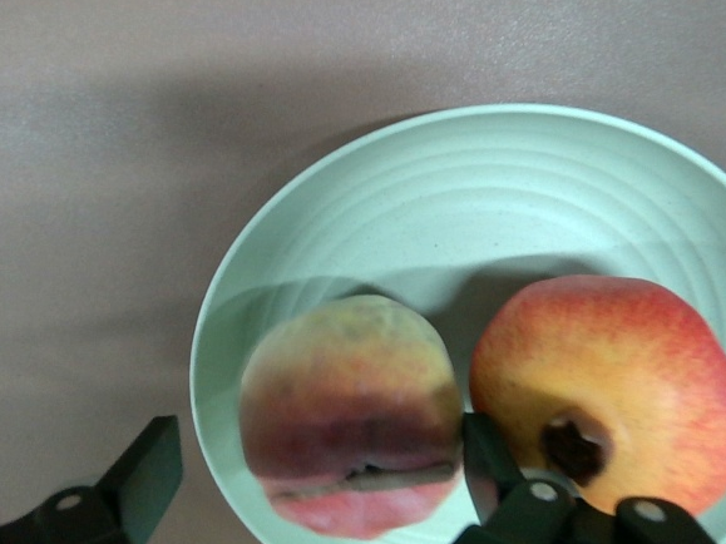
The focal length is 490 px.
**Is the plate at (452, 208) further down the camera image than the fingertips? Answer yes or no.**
No.

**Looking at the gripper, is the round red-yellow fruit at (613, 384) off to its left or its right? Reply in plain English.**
The lateral correction needed for the round red-yellow fruit at (613, 384) is to the right.

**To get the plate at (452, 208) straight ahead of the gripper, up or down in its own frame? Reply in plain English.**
For pointing at the plate at (452, 208), the required vertical shift in the gripper's frame is up.

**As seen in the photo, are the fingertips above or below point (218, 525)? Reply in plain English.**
The fingertips appear above point (218, 525) in the photo.

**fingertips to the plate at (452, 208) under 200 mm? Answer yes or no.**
Yes

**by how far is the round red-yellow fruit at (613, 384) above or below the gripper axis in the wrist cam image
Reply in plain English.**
In the gripper frame, the vertical correction needed to align with the round red-yellow fruit at (613, 384) is 29 mm up.

